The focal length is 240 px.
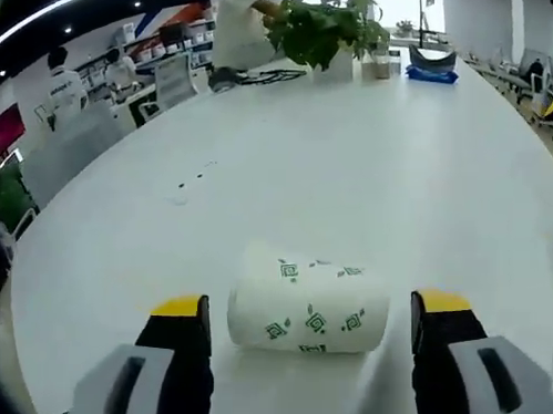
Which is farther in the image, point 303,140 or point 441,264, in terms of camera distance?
point 303,140

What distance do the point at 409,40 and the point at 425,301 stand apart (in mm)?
3649

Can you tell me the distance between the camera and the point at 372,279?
12.0cm

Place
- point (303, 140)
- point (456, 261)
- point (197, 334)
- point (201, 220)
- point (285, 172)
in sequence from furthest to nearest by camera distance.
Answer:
point (303, 140) > point (285, 172) > point (201, 220) > point (456, 261) > point (197, 334)

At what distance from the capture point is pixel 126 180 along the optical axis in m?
0.427

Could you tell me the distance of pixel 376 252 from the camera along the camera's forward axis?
0.636ft

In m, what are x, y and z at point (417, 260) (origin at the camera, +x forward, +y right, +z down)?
(0.175, 0.121, 0.050)

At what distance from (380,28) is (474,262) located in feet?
2.310

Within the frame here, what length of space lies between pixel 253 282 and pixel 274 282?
11mm

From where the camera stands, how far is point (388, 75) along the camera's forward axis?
1.991 feet

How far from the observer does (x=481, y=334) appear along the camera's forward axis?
0.051 meters

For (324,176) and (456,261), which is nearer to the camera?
(456,261)

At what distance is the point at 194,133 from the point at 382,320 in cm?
54.7

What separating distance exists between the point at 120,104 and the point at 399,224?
122.50 inches

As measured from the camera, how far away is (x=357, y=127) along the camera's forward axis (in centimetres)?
37.8

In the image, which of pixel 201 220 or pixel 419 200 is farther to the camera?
pixel 201 220

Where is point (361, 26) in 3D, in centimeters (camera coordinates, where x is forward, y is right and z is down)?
(50.4, 23.4, -53.2)

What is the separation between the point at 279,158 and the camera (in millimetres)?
349

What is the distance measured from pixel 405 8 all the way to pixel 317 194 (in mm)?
5489

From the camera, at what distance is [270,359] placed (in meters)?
0.148

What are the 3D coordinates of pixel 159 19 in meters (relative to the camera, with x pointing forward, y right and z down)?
(3.565, -2.918, -4.112)

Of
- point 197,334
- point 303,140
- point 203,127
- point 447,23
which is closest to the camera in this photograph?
point 197,334

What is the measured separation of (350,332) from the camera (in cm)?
11.0
